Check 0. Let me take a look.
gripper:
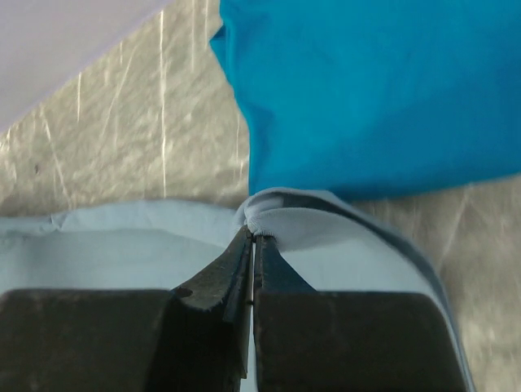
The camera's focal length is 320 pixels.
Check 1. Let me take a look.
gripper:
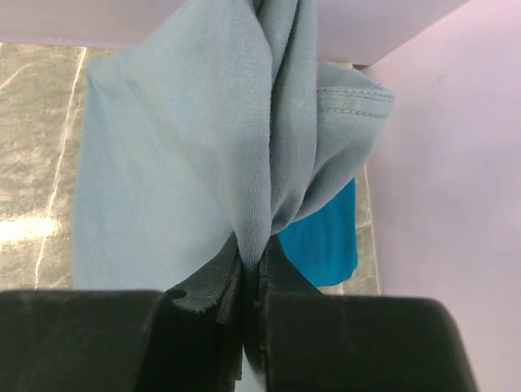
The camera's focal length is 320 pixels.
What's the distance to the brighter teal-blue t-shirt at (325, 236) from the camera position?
around 371 millimeters
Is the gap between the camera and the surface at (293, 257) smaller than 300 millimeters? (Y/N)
N
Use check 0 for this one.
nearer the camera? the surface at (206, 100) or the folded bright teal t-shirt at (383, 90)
the folded bright teal t-shirt at (383, 90)
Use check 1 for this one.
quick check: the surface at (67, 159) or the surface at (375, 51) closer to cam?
the surface at (67, 159)
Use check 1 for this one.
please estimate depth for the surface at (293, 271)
around 92 millimeters
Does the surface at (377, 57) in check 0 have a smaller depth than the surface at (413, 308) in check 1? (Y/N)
N
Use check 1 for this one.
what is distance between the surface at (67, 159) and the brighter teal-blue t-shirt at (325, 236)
around 282 millimeters
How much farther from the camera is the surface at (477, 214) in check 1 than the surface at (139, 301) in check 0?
296 millimeters
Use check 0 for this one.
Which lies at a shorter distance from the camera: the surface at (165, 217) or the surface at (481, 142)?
the surface at (481, 142)
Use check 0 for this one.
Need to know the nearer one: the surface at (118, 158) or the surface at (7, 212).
the surface at (118, 158)
